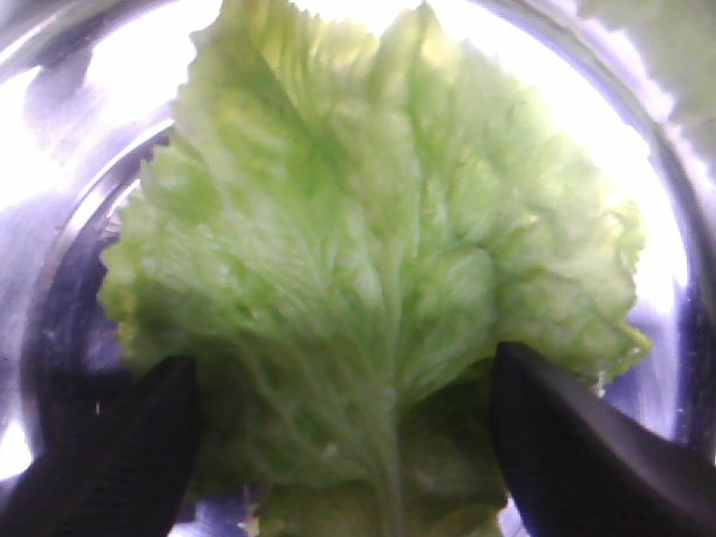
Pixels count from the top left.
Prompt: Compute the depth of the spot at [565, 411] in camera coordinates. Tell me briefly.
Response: 9.1 centimeters, roughly.

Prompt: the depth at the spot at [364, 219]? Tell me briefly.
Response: Close to 10.6 centimeters.

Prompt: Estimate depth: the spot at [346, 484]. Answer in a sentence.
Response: I'd say 11.2 centimeters.

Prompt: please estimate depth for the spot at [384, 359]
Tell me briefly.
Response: About 11.0 centimeters.

